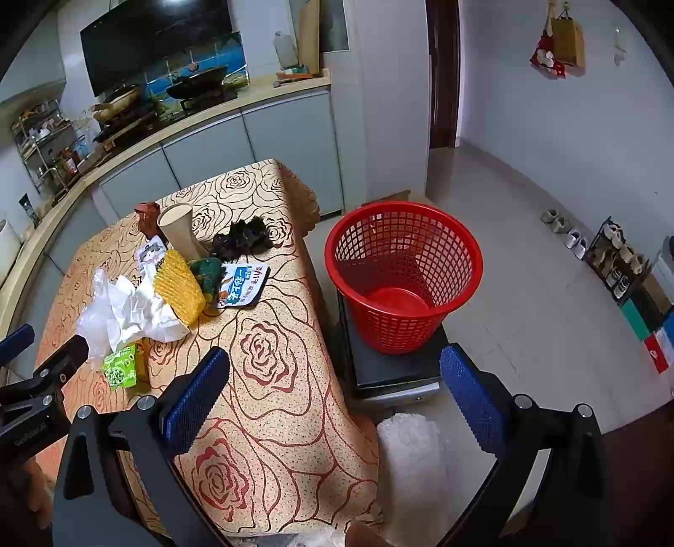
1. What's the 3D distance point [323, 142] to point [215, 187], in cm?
74.6 cm.
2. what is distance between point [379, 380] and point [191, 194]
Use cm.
53.6 cm.
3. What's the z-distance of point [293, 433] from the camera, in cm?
19.2 cm.
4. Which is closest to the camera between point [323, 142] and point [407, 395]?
Point [407, 395].
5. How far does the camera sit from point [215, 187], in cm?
49.5 cm.
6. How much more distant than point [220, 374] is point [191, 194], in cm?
39.9 cm.
